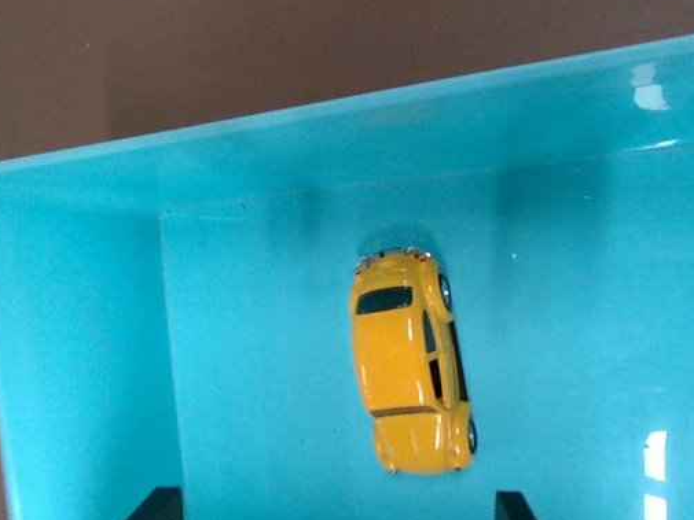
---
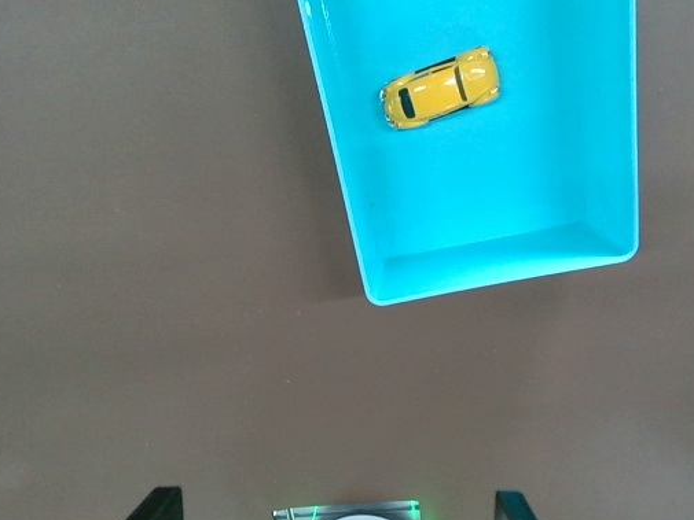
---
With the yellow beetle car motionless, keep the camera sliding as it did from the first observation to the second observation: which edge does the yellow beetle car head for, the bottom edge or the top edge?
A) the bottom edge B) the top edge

B)

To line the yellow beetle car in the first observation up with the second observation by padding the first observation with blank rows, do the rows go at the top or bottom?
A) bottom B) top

A)

